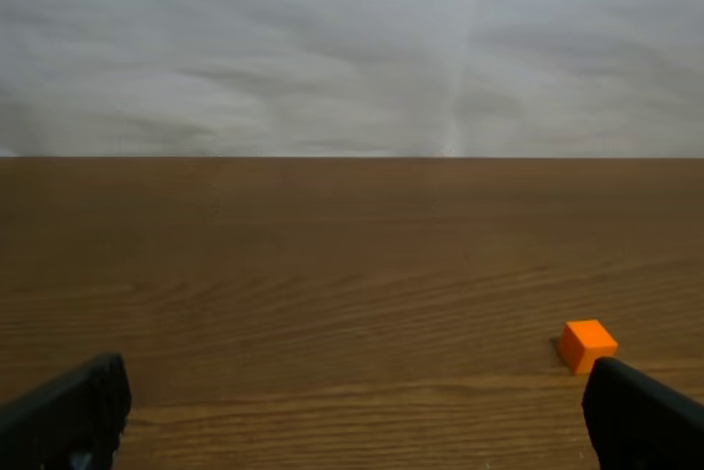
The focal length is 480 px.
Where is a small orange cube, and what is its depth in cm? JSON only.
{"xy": [587, 343], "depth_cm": 33.1}
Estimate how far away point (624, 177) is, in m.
0.670
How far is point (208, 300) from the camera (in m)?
0.380
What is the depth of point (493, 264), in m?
0.454
